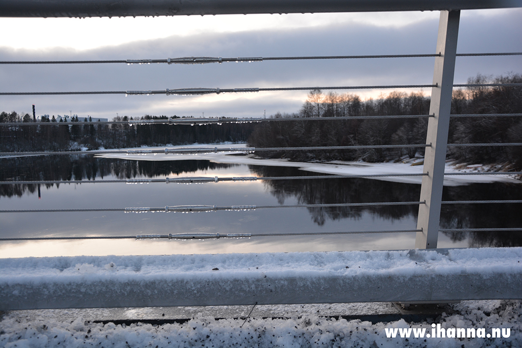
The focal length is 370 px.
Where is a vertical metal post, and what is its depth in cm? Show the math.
Pixel: (438, 132)
Opposite edges: (425, 246), (450, 11)
Span in the image = sqrt((450 - 425)^2 + (246 - 11)^2) = 236 px
True span: about 85.0 cm
Distance from the camera = focal length * true span / span in the image = 370 * 85.0 / 236 = 133.3 cm
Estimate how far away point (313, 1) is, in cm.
111.3
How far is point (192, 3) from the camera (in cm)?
111.2
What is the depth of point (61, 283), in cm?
111.6
